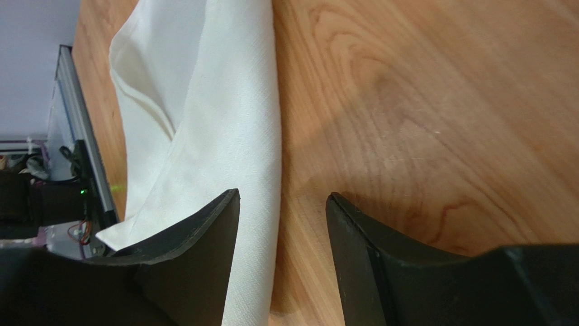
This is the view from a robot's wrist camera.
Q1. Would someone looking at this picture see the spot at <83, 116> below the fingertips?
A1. No

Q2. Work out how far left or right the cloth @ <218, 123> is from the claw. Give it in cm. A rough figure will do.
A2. Left 5 cm

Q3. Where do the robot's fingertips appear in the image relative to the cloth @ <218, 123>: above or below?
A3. Below

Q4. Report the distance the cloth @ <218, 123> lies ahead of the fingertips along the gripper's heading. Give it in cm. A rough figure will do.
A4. 7 cm

